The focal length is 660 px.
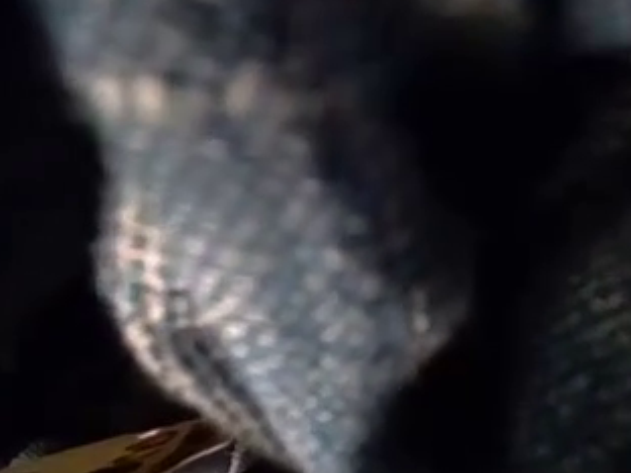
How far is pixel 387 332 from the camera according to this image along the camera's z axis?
64mm

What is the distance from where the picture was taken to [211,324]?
0.215 feet

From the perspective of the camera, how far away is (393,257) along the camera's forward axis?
6.3cm

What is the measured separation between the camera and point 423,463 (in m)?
0.07

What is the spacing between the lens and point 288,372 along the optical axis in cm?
6.6

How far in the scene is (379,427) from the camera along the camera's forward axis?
6.5 centimetres

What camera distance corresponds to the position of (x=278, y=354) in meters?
0.07
